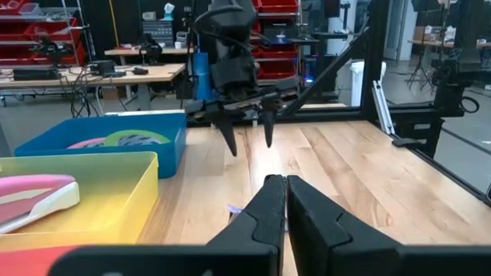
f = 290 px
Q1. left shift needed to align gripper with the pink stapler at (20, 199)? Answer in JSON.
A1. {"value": true}

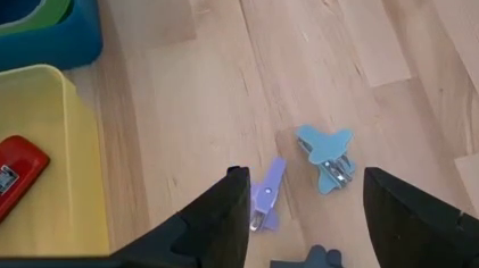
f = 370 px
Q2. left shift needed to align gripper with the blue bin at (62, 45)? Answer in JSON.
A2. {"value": true}

